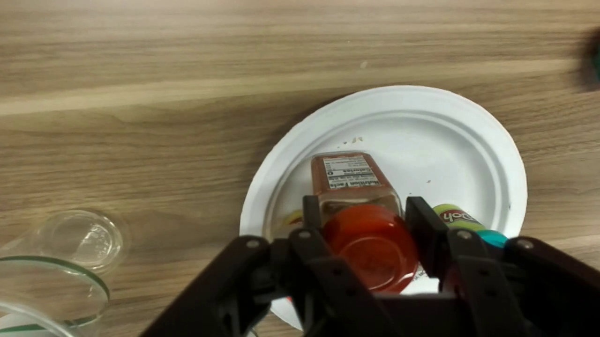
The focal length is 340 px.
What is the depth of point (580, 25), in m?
0.236
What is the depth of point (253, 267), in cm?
10.7
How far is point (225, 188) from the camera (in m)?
0.246
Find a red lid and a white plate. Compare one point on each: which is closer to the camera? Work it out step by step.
Red lid: pixel (365, 233), depth ~ 14.4 cm
White plate: pixel (440, 146), depth ~ 25.4 cm
Depths: 14.4 < 25.4
Answer: red lid
